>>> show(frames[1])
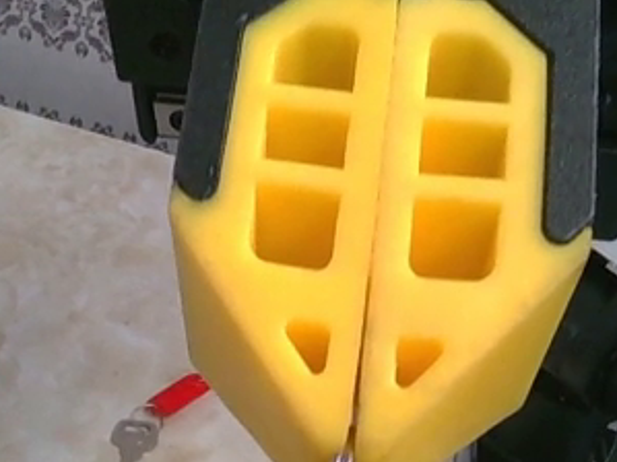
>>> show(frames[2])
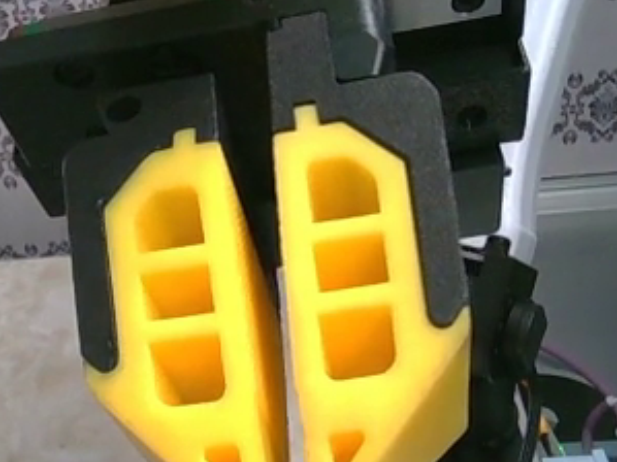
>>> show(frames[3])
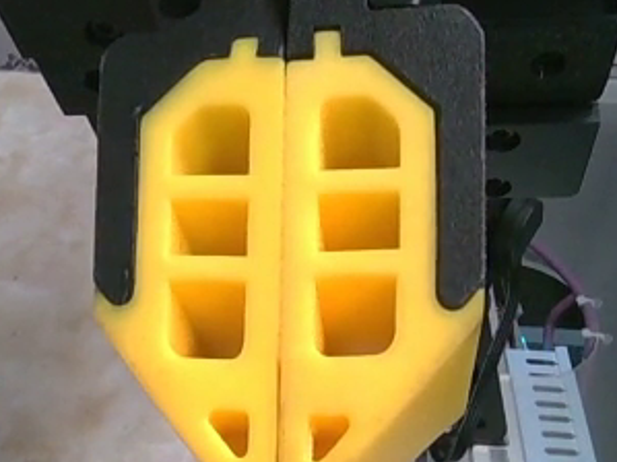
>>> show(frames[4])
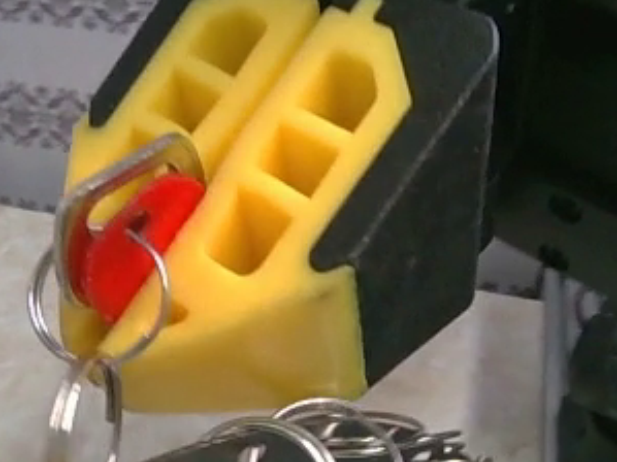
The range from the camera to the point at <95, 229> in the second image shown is 12.7 centimeters.
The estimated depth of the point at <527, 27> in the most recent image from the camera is 12.6 centimeters.
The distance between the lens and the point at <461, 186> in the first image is 9.8 centimeters.
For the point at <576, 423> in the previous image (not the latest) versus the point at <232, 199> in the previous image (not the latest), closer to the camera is the point at <232, 199> in the previous image (not the latest).
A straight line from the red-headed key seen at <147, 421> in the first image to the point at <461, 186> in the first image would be 39.4 centimeters long.
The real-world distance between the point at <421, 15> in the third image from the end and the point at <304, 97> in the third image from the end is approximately 3.4 centimeters.
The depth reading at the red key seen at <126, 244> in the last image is 10.6 centimeters.
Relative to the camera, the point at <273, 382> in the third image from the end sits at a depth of 13.2 centimeters.
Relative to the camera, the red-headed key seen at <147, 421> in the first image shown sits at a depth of 45.8 centimeters.
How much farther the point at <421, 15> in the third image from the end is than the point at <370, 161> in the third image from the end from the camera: 2.6 centimeters.
